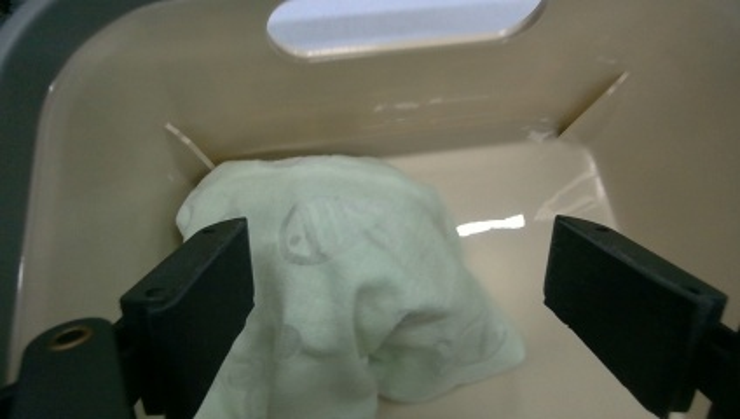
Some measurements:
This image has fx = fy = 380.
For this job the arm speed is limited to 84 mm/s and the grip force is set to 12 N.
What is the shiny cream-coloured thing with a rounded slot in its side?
It is a plastic basin with a handle hole.
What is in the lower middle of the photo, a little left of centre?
A crumpled pale green cloth
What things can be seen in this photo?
A pale green cloth, a cream plastic basin and two black gripper fingers are in view.
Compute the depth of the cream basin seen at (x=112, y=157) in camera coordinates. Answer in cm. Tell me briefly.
Roughly 11.8 cm.
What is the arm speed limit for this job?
The arm speed limit is 84 mm/s.
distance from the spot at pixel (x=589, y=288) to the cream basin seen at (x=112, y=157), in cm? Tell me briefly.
About 13.9 cm, straight-line.
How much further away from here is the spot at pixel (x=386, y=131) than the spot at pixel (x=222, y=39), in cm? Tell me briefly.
by 6.7 cm
